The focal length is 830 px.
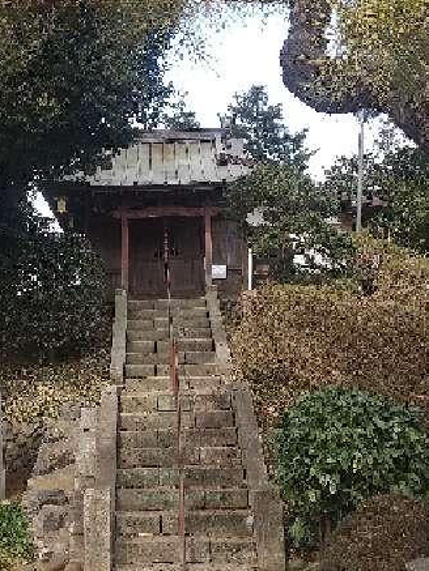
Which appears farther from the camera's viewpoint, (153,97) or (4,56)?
(153,97)

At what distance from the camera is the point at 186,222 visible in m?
22.9

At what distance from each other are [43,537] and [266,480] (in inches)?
115

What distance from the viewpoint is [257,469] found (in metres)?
10.8

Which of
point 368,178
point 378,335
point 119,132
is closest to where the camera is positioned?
point 378,335

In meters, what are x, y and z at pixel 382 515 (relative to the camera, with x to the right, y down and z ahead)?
(1.51, 2.07, 7.35)

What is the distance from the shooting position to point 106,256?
73.4ft

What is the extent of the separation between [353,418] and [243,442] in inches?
114

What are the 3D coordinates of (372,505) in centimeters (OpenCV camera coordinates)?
(147, 205, 764)

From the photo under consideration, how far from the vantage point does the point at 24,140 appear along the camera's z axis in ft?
51.7

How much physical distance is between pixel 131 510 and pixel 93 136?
9.42 meters

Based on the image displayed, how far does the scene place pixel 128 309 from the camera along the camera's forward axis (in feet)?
64.7

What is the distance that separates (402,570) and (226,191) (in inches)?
578

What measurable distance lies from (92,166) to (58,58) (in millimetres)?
4205

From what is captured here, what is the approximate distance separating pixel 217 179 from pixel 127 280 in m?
3.50

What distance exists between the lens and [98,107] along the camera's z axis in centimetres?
1628

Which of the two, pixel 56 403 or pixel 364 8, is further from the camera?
pixel 56 403

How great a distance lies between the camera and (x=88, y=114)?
1641cm

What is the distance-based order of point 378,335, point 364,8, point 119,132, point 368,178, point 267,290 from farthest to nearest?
point 368,178
point 119,132
point 267,290
point 378,335
point 364,8

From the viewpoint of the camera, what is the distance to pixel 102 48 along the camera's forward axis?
15.7 metres

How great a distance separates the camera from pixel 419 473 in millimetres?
8739

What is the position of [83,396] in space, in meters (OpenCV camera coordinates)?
(-2.41, 2.04, 14.92)

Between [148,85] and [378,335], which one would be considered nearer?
[378,335]
